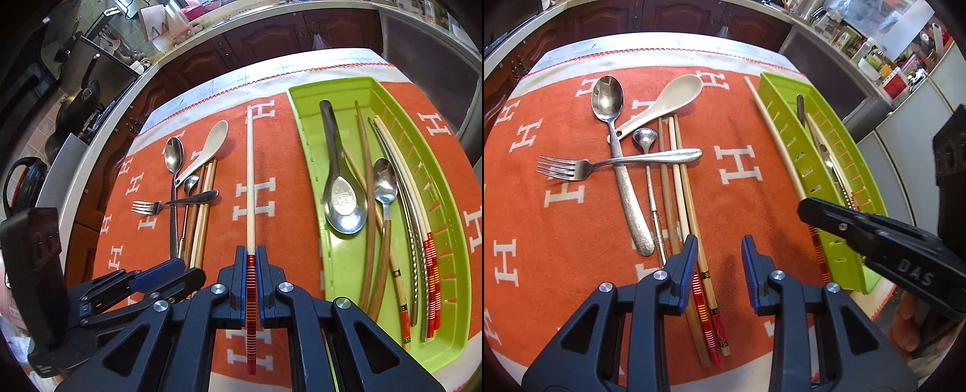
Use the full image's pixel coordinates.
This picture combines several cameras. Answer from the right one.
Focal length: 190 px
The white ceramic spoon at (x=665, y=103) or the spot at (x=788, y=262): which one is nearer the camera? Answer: That's the spot at (x=788, y=262).
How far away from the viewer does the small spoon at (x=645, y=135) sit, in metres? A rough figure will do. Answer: The small spoon at (x=645, y=135) sits about 0.17 metres away.
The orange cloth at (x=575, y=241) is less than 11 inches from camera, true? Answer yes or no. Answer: yes
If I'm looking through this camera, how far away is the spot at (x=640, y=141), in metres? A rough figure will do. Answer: 0.16 metres, roughly.
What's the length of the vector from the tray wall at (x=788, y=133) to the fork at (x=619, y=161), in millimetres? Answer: Roughly 182 millimetres.
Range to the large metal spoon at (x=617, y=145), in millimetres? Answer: It's about 152 millimetres away.
